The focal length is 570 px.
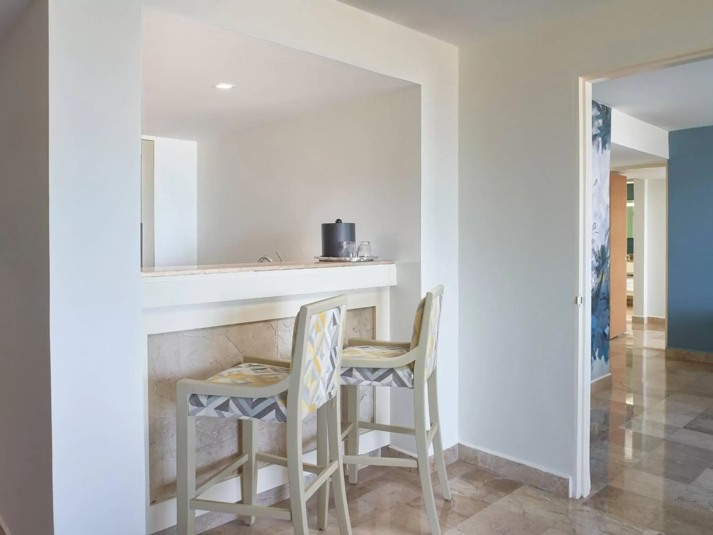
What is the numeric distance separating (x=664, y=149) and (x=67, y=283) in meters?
5.98

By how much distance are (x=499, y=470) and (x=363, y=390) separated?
846 millimetres

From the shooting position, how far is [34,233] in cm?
197

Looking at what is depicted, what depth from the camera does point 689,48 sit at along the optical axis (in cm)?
235

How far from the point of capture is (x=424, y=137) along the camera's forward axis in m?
3.02

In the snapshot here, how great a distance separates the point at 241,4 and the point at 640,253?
24.1ft

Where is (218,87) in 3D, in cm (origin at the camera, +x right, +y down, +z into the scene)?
(-76, -99, 312)

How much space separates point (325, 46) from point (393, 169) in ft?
2.66

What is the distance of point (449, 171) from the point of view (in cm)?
317

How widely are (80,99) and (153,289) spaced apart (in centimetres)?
70

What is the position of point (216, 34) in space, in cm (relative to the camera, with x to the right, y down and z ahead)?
(-57, -94, 228)

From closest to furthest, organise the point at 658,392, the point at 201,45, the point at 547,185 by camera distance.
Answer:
the point at 201,45, the point at 547,185, the point at 658,392

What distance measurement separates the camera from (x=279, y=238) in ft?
13.5

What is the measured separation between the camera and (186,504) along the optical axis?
2.01 metres

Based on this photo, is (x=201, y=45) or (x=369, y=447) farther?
(x=369, y=447)

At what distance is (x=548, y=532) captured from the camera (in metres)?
2.44

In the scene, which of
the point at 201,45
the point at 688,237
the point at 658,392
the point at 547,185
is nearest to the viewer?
the point at 201,45

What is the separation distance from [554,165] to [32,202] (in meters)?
2.29

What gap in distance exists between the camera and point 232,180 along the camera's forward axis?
15.0ft

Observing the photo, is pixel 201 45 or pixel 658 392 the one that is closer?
pixel 201 45

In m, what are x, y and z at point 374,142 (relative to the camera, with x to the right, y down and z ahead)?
(0.11, -0.72, 3.25)

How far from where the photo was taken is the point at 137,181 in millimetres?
2024

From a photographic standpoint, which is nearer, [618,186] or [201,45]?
[201,45]
